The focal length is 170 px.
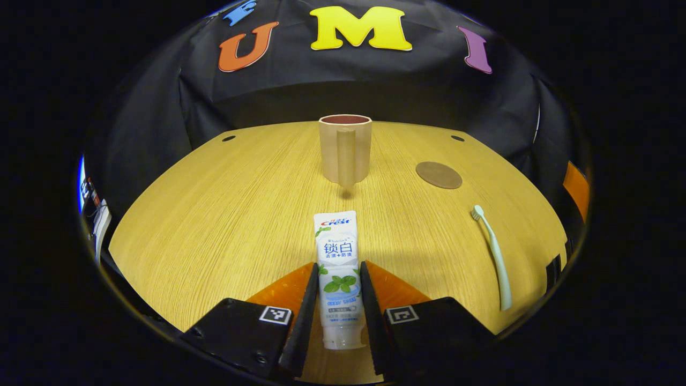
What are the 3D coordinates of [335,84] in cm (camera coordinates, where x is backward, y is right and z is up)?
(-41.1, -1.7, 38.5)

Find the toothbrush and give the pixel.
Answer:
(501, 273)

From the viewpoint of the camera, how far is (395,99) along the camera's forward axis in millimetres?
439

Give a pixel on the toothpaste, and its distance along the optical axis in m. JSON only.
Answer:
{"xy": [337, 279], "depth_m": 0.115}

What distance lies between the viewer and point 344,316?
0.311 feet

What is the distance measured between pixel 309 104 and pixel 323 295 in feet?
1.830

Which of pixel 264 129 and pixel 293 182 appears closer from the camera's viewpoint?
pixel 293 182

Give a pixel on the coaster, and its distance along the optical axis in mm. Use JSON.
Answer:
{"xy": [439, 175], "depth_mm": 253}

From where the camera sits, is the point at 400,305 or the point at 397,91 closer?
the point at 400,305

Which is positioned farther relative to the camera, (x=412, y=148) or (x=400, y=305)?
(x=412, y=148)

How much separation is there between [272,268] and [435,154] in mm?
372

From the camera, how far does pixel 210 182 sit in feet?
0.827

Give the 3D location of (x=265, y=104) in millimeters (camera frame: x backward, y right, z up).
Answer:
(-457, -256, 356)

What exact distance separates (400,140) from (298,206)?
303mm

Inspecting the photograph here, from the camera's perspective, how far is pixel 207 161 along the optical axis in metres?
0.325

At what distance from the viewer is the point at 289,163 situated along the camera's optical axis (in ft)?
0.944

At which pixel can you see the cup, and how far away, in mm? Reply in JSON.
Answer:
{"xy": [345, 148], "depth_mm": 173}

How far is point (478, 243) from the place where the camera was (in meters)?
0.146

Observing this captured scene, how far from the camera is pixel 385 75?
14.81 inches

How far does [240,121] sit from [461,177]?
69.9 cm

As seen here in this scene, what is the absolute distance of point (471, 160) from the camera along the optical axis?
307 millimetres

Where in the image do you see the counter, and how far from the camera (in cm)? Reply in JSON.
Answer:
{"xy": [225, 215], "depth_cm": 18.8}
